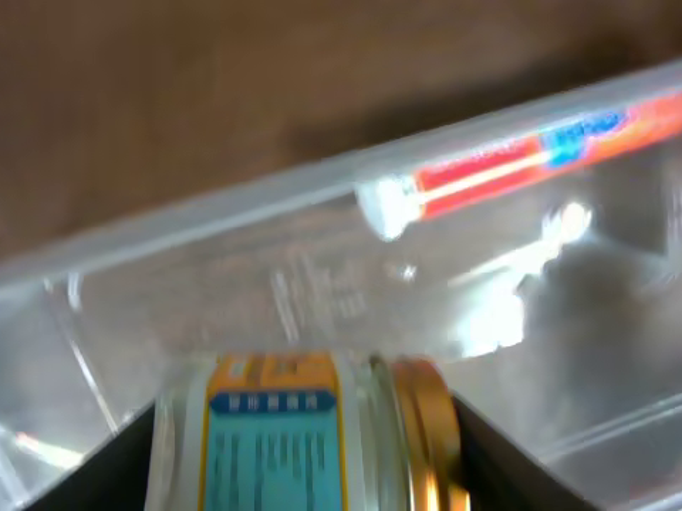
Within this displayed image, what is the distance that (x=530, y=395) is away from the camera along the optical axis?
0.261 m

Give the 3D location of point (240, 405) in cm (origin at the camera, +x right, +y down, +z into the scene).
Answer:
(-1.5, 2.3, 7.0)

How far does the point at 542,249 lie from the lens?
0.781ft

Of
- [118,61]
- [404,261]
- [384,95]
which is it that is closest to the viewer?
[118,61]

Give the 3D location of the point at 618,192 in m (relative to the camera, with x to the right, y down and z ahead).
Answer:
(0.140, -0.032, 0.239)

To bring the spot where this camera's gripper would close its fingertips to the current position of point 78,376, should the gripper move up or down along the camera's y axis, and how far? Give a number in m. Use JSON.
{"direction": "down", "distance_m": 0.021}

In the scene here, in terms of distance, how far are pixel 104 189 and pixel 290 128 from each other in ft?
0.268

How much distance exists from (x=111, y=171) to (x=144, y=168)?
1.3 cm

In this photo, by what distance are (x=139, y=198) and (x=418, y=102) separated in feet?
0.418

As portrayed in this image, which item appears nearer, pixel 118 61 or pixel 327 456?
pixel 327 456

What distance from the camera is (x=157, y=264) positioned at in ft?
0.648

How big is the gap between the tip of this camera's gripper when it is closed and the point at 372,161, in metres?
0.122

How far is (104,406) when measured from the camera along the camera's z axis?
208mm

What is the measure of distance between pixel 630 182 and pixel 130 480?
0.844ft

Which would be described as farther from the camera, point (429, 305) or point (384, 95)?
point (429, 305)

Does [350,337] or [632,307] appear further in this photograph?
[632,307]

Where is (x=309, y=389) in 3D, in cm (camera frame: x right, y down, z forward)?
(-0.5, 2.1, 7.2)

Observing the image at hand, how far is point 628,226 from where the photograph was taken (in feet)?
0.808

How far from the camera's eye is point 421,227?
22.0cm

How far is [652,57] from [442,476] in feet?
0.784

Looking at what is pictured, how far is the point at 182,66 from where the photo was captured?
18.1cm

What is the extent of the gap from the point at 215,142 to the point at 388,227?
8.1cm

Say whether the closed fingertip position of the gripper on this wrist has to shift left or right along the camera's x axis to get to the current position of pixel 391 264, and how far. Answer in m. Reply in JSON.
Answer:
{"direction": "right", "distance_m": 0.030}

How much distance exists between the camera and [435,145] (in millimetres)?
189

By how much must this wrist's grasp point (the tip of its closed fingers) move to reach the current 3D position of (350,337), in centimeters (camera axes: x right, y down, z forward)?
(1.1, 0.6, 13.2)

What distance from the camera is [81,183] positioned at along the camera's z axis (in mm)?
183

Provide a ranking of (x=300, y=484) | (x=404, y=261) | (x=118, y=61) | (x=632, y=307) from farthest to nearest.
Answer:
(x=632, y=307), (x=404, y=261), (x=118, y=61), (x=300, y=484)
